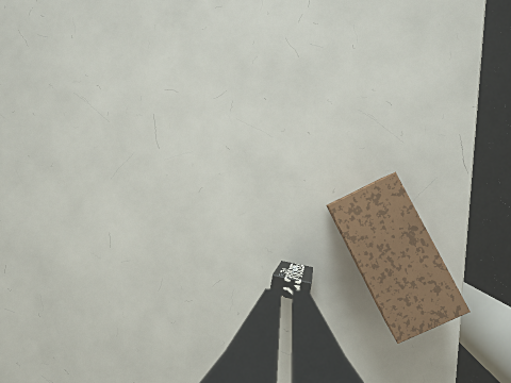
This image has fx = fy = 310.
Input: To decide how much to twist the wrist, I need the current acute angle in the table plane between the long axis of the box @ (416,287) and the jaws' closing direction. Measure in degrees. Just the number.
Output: 62
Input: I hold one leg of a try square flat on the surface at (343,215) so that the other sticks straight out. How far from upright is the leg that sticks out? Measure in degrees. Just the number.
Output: 0
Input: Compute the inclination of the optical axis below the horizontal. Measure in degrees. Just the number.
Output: 78
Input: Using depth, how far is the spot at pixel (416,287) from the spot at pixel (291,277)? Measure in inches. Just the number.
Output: 4
